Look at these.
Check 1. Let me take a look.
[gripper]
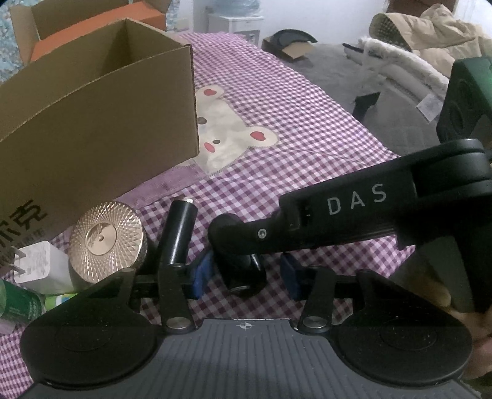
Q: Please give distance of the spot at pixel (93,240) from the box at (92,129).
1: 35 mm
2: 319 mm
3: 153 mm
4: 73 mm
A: 4
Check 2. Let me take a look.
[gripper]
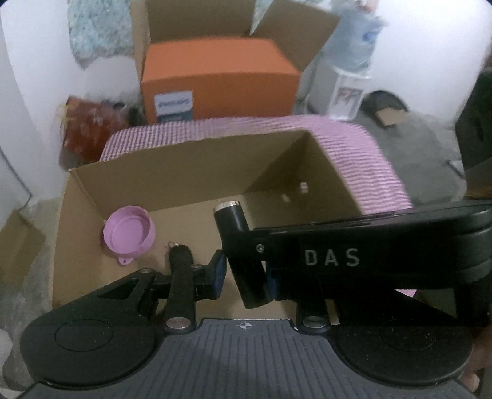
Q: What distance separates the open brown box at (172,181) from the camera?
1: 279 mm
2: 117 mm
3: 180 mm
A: 1
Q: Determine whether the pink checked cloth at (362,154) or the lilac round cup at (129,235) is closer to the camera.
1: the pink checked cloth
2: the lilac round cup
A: 2
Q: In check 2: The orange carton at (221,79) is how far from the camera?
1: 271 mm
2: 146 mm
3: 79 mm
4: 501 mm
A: 4
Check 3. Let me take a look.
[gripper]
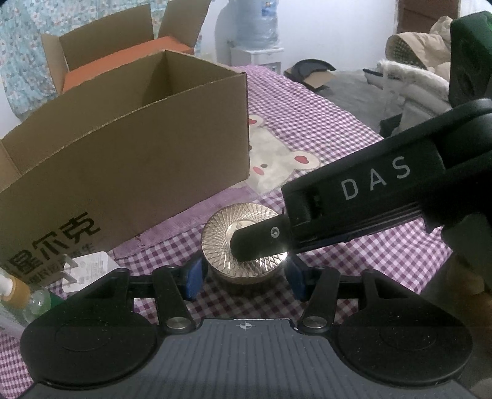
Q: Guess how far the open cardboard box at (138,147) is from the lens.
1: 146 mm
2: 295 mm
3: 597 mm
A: 1
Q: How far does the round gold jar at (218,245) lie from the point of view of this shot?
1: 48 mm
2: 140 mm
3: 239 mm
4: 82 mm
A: 2
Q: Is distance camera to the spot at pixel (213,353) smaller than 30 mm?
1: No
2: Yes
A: 1
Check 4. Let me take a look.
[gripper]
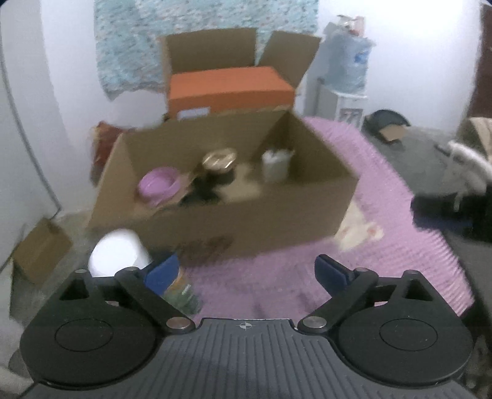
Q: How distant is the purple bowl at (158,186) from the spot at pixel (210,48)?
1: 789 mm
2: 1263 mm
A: 1
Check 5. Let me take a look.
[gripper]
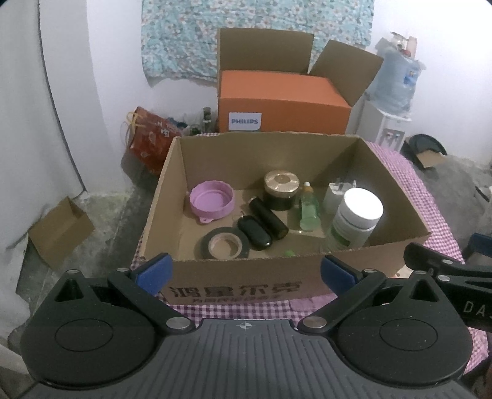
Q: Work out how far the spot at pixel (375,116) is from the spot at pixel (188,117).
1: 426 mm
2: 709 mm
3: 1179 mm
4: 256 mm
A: 3
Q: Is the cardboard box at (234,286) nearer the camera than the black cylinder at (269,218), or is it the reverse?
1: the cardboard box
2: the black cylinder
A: 1
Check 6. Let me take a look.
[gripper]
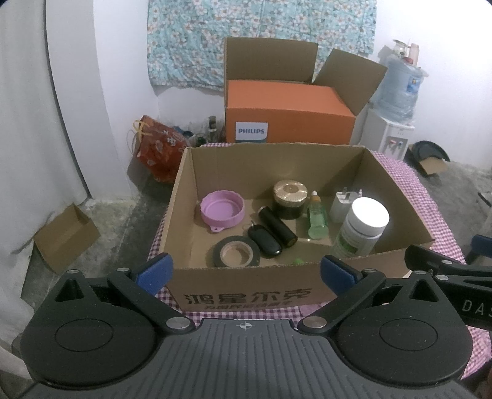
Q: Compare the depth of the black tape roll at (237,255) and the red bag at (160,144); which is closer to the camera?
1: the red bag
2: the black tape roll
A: 2
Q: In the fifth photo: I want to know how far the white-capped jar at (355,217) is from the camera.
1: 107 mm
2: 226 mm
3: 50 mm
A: 2
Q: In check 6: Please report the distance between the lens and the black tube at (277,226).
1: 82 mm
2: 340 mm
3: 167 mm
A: 2
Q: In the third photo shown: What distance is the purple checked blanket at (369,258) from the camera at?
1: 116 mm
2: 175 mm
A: 2
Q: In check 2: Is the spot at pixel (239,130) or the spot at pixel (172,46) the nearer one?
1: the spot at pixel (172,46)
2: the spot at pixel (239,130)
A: 2
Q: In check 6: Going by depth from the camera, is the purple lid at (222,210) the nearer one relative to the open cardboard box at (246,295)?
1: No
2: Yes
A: 1
